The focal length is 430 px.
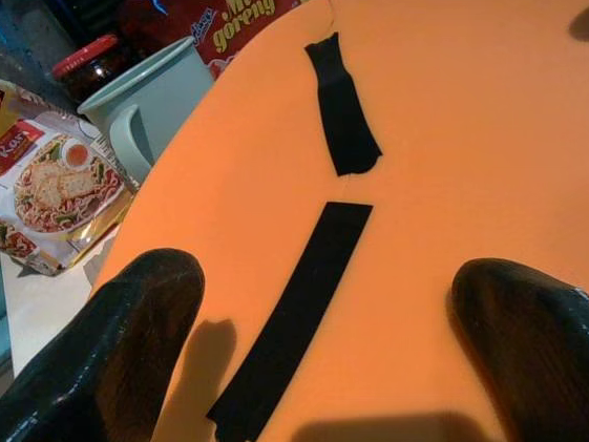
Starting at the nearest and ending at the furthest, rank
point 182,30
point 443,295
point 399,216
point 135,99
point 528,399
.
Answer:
point 528,399 < point 443,295 < point 399,216 < point 135,99 < point 182,30

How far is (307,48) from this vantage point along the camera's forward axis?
0.678 ft

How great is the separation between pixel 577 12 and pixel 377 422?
0.145m

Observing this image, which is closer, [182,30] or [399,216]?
[399,216]

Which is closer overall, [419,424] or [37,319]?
[419,424]

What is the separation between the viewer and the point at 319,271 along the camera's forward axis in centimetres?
12.7

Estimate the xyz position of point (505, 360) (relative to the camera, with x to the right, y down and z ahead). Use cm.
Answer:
(4.1, 2.7, 8.2)

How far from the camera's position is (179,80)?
245mm

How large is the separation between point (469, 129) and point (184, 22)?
0.276 m

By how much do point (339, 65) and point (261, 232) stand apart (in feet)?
0.291

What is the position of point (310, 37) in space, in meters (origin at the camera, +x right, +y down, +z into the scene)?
(0.008, -0.089, 0.209)

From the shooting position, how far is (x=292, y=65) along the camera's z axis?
0.675ft

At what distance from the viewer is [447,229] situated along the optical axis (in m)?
0.117

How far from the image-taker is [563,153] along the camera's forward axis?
115 mm

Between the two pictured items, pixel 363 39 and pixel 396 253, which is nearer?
pixel 396 253

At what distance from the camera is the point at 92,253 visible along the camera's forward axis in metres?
0.301

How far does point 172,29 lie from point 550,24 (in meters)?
0.275

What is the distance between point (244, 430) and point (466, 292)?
0.204 ft

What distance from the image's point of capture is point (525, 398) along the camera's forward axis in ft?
0.249

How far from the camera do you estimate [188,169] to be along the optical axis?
192 mm

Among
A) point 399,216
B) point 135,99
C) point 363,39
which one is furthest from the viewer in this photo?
point 135,99

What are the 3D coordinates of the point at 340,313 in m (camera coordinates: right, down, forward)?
(0.012, 0.025, 0.115)

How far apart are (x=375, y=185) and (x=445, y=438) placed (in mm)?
77
